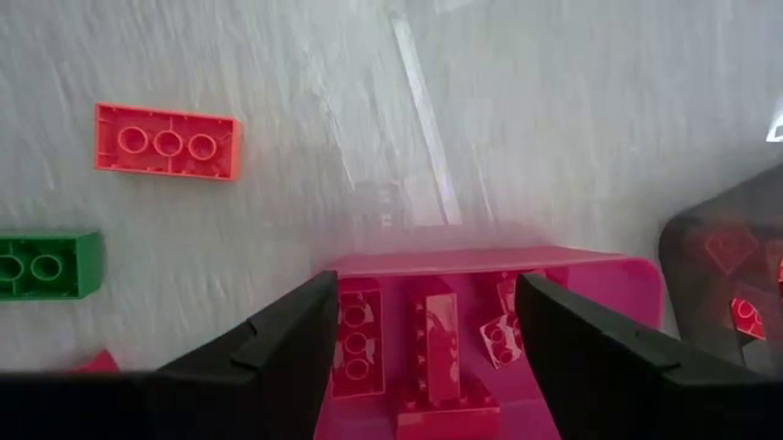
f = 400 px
remaining fingertip advance to the pink tray at <616, 280> (centimetres): 11.6
the red block at <162, 142> left/right from fingers (centimetres): left by 12.5
fingertips to the green block at <50, 260> (centimetres): 20.0
forward gap from the gripper tips along the gripper's pointing direction to the red block at <162, 142> (centimetres): 10.1
vertical end effector jog to the red block at <162, 142> in wrist frame (centimetres): up by 2.2
